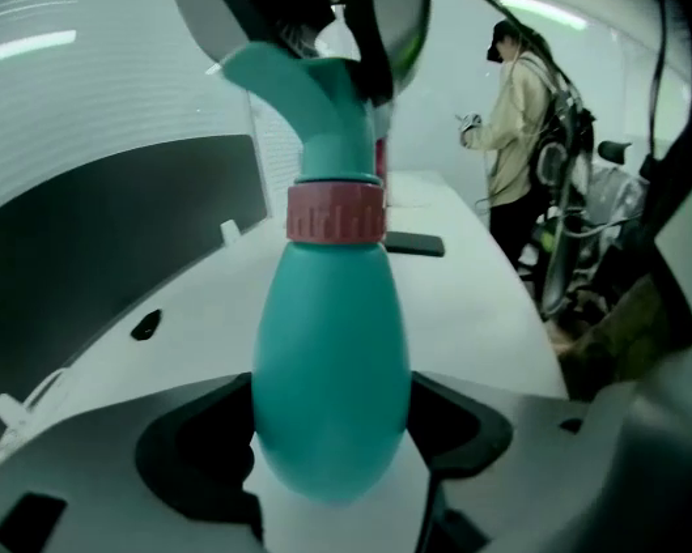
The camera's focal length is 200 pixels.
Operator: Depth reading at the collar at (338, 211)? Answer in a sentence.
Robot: In this image, the depth of the collar at (338, 211) is roughly 2.1 inches.
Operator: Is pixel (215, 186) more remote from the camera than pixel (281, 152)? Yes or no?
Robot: no
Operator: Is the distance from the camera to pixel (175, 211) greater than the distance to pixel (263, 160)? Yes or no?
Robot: no
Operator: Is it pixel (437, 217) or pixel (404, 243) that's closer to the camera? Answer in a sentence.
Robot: For pixel (437, 217) versus pixel (404, 243), closer to the camera is pixel (404, 243).
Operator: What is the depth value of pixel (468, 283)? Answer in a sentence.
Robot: Judging by eye, pixel (468, 283) is 10.1 inches from the camera.
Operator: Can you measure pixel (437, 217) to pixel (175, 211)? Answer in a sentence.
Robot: Pixel (437, 217) and pixel (175, 211) are 23.4 inches apart.
